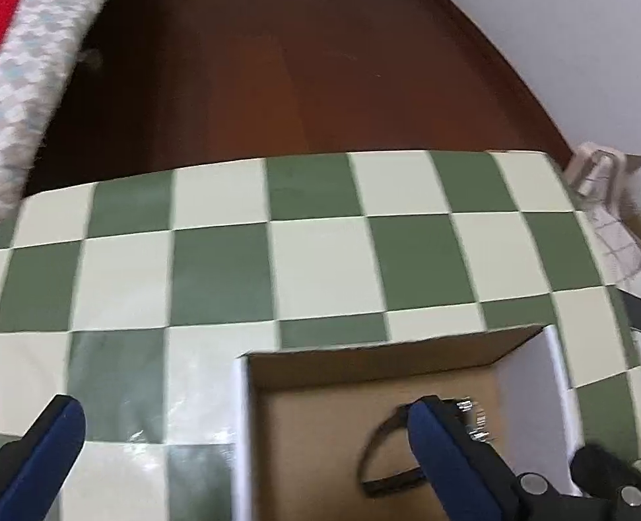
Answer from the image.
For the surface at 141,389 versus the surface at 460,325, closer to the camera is the surface at 141,389.
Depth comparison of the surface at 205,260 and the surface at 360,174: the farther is the surface at 360,174.
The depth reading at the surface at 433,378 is 258 millimeters.
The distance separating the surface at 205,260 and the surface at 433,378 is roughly 181 millimeters.
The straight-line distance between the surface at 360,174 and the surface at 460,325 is 148 millimeters.
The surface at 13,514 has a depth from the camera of 51 millimeters.
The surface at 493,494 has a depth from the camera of 69 millimeters.
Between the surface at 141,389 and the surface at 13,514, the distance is 196 millimeters.
